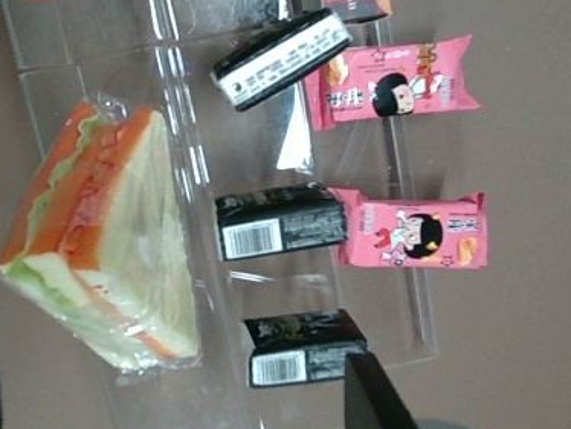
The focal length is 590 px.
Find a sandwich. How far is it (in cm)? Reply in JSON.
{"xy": [93, 251], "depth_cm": 21.0}
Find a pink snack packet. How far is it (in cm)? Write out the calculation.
Position in the image: (365, 83)
Edge pixels: (307, 92), (462, 71)
Size in the image = √((462 − 307)² + (92 − 71)²) = 156 px
Physical size ≈ 10.6 cm
Distance = focal length × physical size ÷ size in the image = 590 × 10.6 ÷ 156 = 40.1 cm
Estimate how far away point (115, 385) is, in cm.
33.7
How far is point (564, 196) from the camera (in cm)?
49.6
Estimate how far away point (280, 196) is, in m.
0.353
